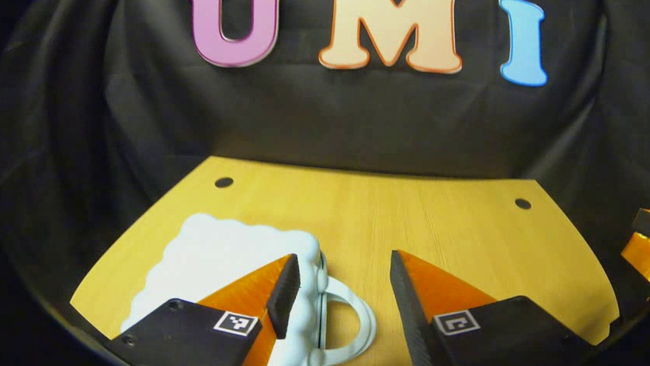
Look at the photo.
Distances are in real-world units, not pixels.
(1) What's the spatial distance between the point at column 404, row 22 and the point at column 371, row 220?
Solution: 18.4 inches.
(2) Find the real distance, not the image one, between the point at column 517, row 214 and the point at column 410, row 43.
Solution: 19.1 inches.
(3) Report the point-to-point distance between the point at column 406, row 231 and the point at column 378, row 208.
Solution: 3.4 inches.
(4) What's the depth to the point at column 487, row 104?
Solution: 18.9 inches.
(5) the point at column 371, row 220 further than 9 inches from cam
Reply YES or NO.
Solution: YES.
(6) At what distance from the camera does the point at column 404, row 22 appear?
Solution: 15.5 inches.
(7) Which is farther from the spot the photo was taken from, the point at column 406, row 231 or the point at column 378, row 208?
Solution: The point at column 378, row 208.
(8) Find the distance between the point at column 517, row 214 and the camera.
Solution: 16.3 inches.
